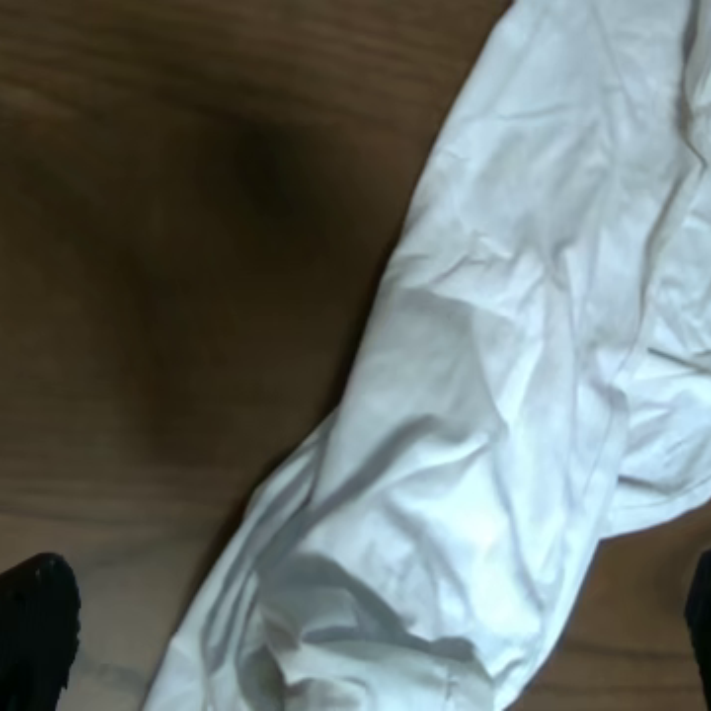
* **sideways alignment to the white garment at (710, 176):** Right 19.6 centimeters
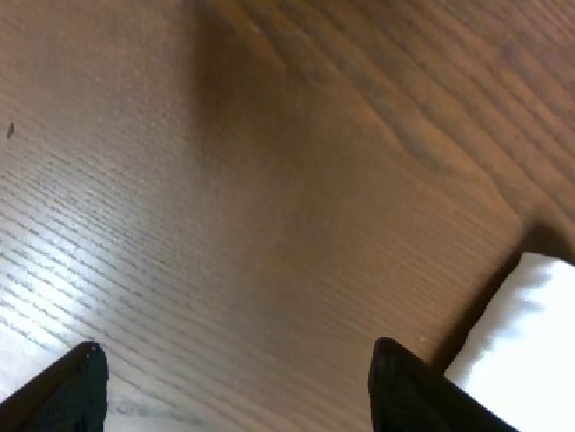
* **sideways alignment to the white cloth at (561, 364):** Right 20.4 centimeters
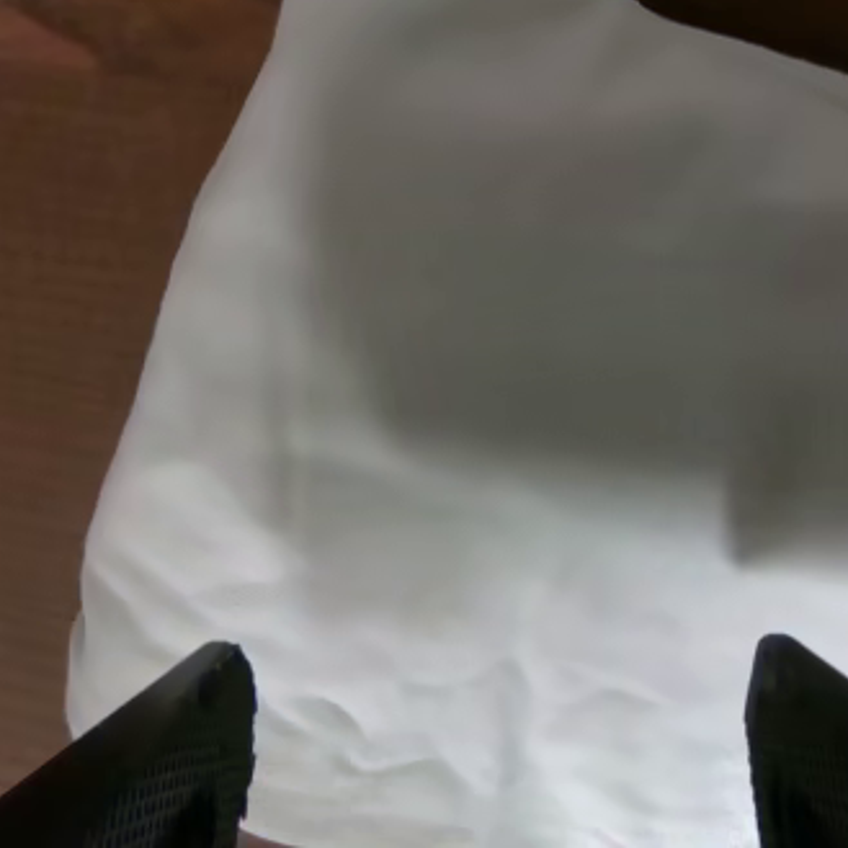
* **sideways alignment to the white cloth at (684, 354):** Right 3.2 centimeters
